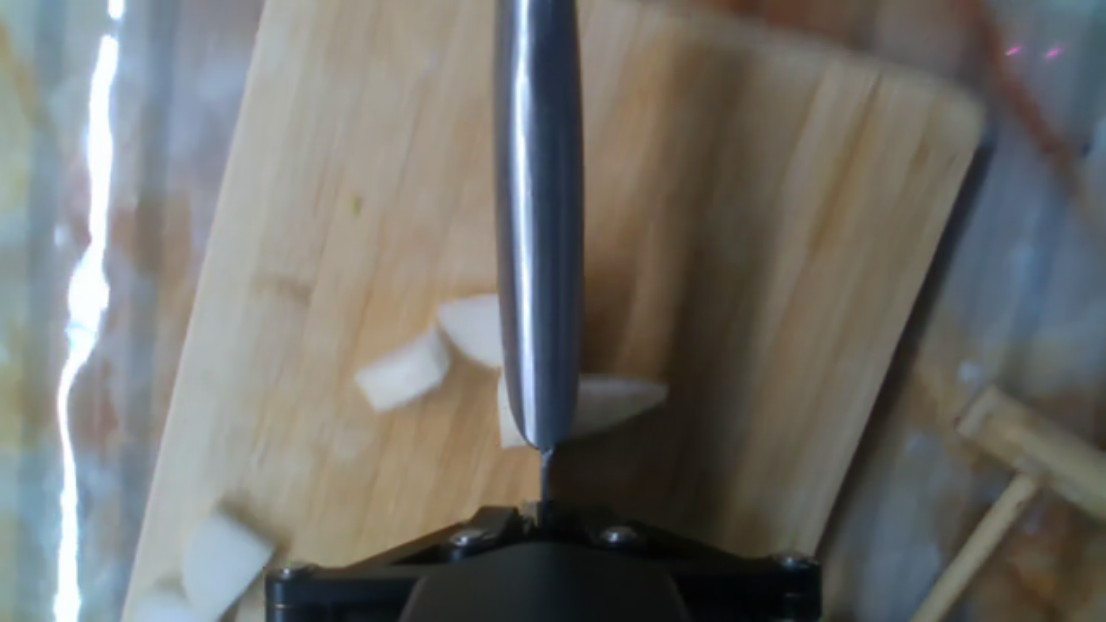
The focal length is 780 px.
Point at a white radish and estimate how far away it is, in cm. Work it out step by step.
Pixel: (405, 374)
Opposite edges: (367, 396), (448, 350)
Apparent span = sqrt((448 - 367)^2 + (396 - 350)^2) = 93 px
Actual span ≈ 3.2 cm
Depth = focal length * actual span / apparent span = 780 * 3.2 / 93 = 26.8 cm
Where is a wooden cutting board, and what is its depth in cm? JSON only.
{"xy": [781, 149], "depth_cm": 25.8}
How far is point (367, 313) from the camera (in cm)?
26.9
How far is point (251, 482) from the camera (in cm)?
27.9
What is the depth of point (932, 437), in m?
0.290
